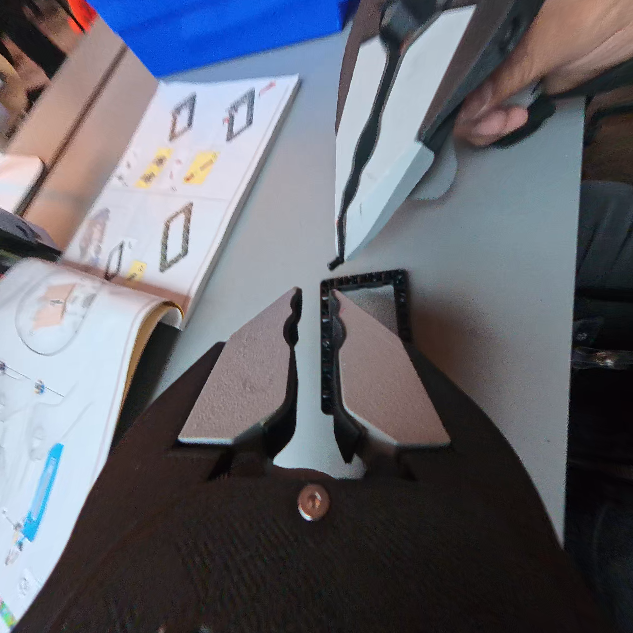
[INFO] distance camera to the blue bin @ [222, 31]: 29.3 cm.
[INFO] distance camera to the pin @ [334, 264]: 15.9 cm.
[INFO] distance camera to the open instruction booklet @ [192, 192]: 25.8 cm.
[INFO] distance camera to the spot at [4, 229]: 25.5 cm.
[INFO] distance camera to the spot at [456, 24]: 9.5 cm.
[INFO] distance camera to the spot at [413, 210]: 18.9 cm.
